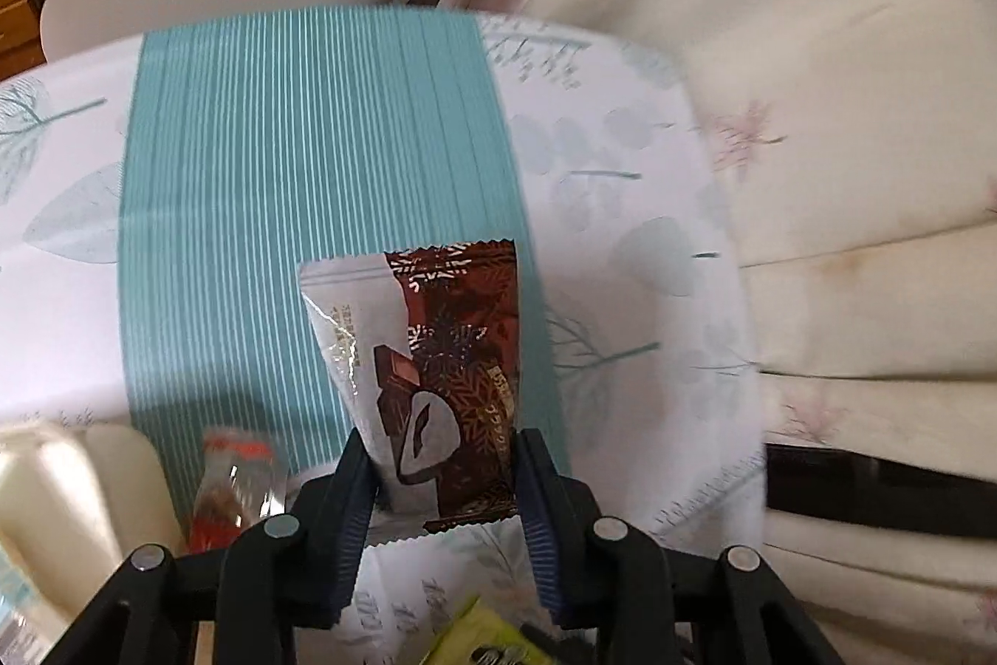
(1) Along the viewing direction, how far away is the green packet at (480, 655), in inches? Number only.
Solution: 7.1
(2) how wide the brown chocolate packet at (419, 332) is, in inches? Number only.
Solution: 1.6
